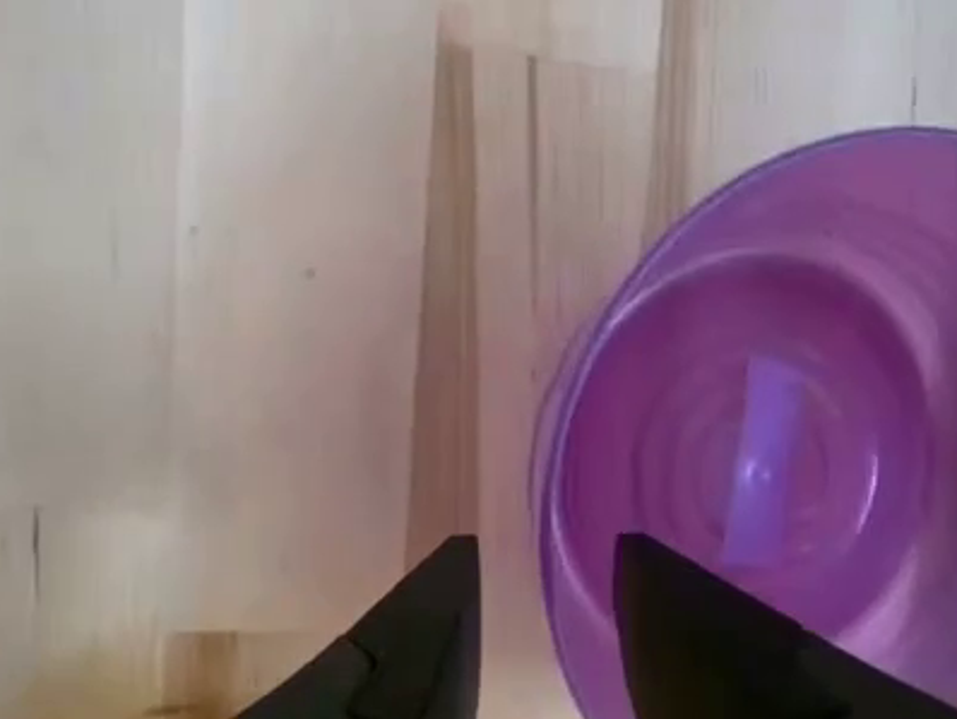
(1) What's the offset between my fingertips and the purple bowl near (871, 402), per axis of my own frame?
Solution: 7.5 cm right / 0.1 cm up / 6.6 cm forward
